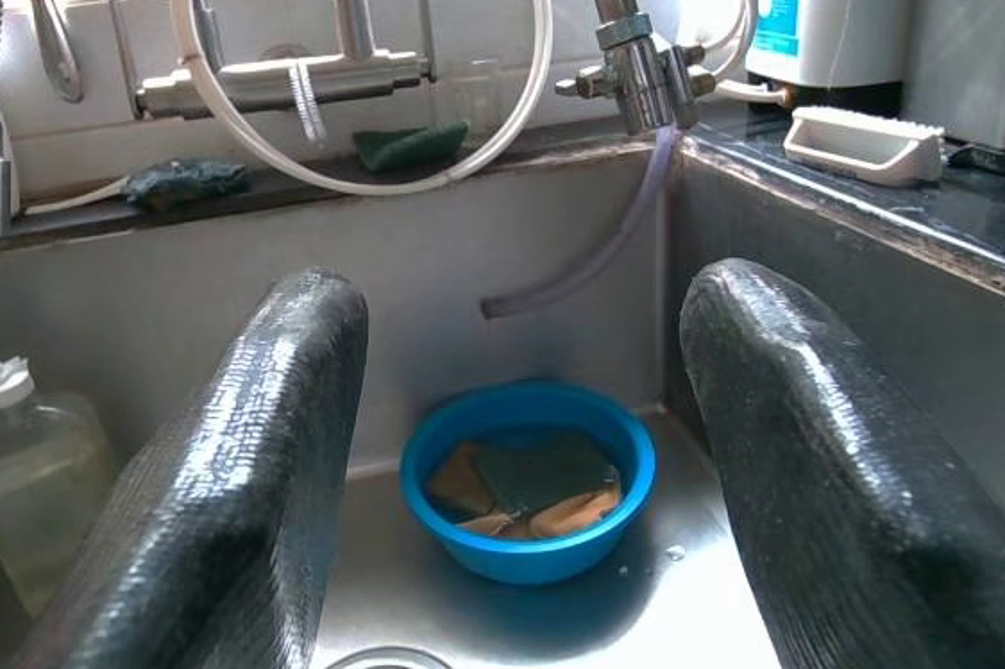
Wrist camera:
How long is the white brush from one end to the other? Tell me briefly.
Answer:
close to 3.1 in
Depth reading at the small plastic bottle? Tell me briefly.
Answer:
The camera is 16.0 in from the small plastic bottle.
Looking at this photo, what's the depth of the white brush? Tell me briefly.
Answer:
The white brush sits about 14.2 in away.
